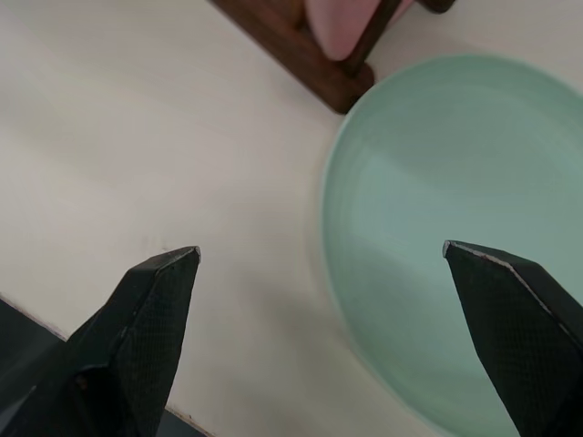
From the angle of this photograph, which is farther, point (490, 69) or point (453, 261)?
point (490, 69)

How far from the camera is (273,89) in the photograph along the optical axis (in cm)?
18.8

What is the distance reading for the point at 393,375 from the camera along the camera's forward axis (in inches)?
6.30

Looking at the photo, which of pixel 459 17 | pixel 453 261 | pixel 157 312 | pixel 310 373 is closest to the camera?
pixel 157 312

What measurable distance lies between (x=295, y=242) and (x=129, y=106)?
104mm

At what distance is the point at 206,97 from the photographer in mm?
182

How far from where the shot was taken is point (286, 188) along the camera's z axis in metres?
0.18

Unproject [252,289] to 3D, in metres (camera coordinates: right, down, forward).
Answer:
(-0.016, 0.032, 0.164)

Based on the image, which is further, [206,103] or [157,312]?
[206,103]

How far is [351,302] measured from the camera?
16.7 centimetres

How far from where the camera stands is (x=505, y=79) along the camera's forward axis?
19.7cm

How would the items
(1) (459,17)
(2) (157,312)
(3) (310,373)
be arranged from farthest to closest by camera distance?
(1) (459,17) > (3) (310,373) > (2) (157,312)

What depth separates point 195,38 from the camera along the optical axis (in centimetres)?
18.8

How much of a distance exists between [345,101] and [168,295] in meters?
0.14

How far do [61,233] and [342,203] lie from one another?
0.422ft

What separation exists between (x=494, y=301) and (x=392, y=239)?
0.10 metres

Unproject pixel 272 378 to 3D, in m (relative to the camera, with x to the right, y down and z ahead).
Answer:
(-0.006, 0.070, 0.158)

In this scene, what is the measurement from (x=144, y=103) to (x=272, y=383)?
14.5 centimetres

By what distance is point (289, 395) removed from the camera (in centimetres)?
15.8

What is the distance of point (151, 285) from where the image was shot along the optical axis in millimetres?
72

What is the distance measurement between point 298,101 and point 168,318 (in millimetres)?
141

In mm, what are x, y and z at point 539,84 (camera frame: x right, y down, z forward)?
(140, -75, 198)
